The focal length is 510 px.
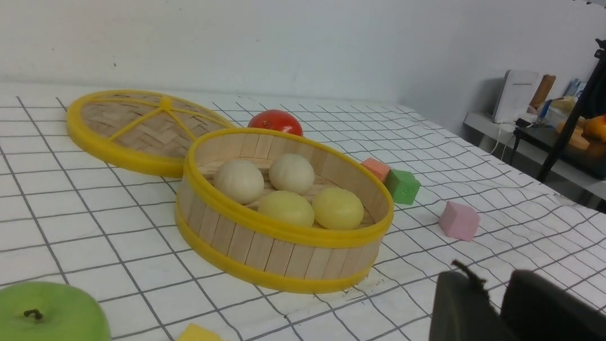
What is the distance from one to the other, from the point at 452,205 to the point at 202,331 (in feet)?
1.364

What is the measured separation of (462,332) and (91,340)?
0.231 m

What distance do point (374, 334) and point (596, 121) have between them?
1.250 metres

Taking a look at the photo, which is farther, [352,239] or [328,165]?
[328,165]

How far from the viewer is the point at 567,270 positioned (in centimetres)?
65.5

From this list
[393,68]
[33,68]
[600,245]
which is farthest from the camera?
[393,68]

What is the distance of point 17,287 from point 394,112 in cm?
97.1

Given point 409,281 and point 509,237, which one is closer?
point 409,281

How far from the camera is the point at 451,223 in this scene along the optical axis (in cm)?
64.1

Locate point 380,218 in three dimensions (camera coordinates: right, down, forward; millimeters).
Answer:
(79, 49, 523)

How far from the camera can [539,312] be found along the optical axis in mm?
98

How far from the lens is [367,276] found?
516 mm

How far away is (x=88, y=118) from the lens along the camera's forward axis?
0.587 metres

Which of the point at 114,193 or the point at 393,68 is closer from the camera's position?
the point at 114,193

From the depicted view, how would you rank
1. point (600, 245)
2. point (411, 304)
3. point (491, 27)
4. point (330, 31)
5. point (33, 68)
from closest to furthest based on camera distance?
1. point (411, 304)
2. point (33, 68)
3. point (600, 245)
4. point (330, 31)
5. point (491, 27)

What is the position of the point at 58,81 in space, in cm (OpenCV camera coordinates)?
(-34.7, -12.6, 72.1)

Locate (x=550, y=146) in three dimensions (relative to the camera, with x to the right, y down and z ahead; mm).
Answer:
(603, -58, 1261)

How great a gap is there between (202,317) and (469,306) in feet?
1.063

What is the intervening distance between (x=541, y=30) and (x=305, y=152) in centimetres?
117.0

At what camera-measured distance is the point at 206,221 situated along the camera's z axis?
1.469 feet

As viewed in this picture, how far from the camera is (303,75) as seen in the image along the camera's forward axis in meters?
1.007

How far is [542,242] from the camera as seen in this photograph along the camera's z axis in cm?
71.7

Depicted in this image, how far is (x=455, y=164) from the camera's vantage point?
0.935m
